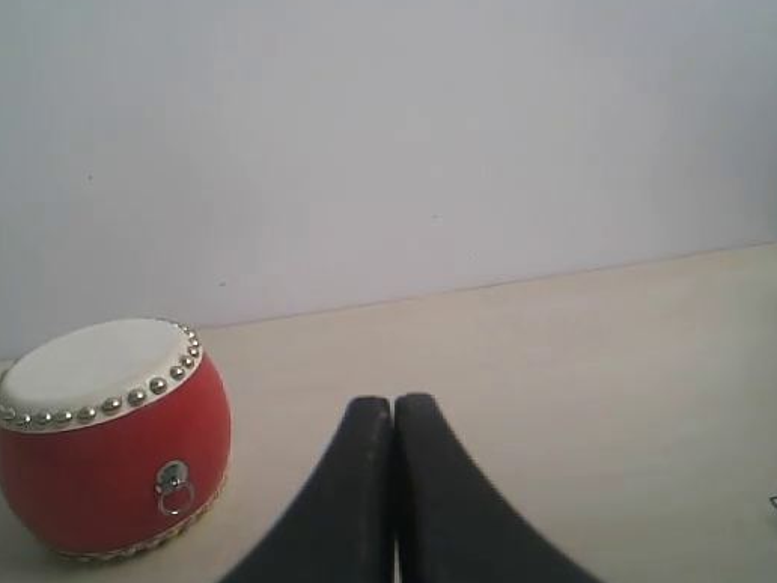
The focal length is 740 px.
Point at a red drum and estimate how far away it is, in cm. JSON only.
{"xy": [113, 421], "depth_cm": 40.0}
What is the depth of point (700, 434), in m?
0.47
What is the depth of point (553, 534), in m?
0.41
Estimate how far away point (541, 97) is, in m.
0.65
